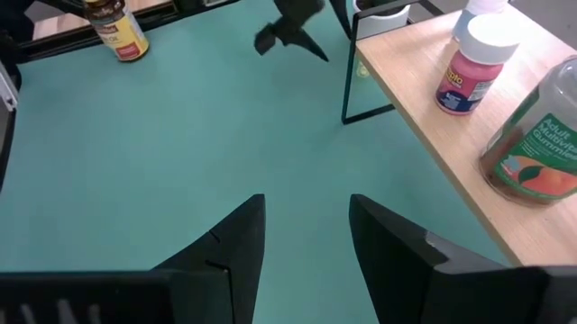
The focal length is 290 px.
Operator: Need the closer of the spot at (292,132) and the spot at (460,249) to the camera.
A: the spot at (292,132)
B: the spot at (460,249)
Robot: B
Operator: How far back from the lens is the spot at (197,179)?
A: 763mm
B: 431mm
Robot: B
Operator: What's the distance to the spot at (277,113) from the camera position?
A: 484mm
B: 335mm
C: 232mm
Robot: A
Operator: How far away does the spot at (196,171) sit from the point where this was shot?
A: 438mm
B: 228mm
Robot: A
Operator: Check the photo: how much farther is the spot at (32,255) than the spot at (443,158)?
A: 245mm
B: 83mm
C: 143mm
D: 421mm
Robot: C
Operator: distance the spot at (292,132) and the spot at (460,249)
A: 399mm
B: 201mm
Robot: A
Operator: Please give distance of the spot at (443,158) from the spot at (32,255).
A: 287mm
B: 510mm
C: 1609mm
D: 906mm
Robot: B
